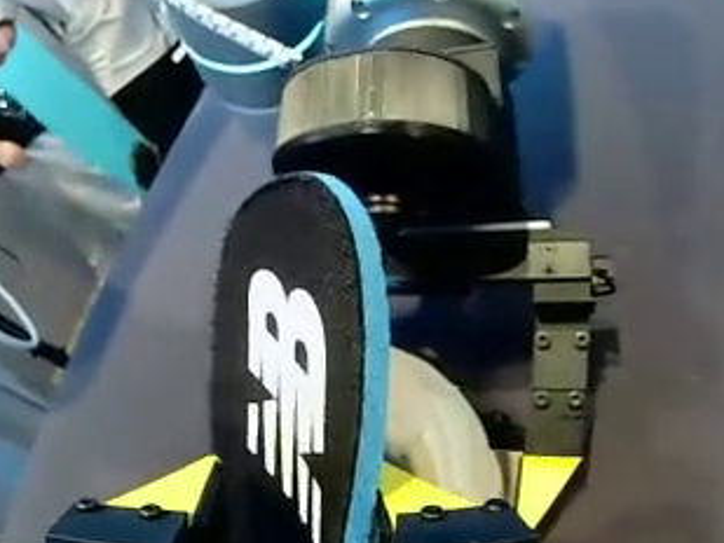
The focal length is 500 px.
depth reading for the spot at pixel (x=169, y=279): 0.40 m
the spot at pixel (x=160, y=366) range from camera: 0.34 m
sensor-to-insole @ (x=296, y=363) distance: 0.10 m
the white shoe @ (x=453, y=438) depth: 0.13 m
